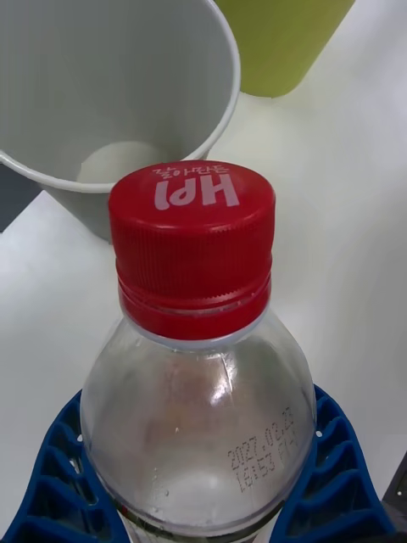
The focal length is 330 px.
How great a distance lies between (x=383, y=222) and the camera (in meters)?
0.494

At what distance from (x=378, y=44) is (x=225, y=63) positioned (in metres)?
0.455

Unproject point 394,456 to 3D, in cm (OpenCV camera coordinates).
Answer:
(25.1, 23.8, 43.0)

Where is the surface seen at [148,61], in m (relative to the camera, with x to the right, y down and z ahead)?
(-0.057, -0.227, 0.354)

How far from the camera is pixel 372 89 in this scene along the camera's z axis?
0.541m

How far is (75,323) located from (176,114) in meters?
0.291

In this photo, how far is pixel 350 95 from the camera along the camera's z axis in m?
0.535

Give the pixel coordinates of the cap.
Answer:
[192,241]

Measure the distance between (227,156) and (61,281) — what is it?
29.2cm

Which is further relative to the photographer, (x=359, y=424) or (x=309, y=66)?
(x=309, y=66)

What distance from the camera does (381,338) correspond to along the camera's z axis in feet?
1.503

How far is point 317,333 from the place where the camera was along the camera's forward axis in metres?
0.451

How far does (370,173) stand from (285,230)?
0.170 m

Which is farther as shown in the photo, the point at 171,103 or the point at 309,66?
the point at 309,66

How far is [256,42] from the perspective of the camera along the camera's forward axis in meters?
0.424

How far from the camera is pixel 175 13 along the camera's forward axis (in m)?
0.293

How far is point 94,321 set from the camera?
424 mm
